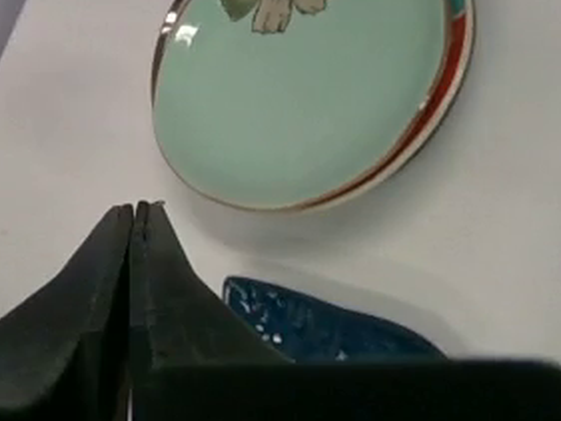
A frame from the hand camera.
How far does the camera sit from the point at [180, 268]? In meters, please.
0.110 meters.
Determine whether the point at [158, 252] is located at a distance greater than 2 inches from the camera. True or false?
True.
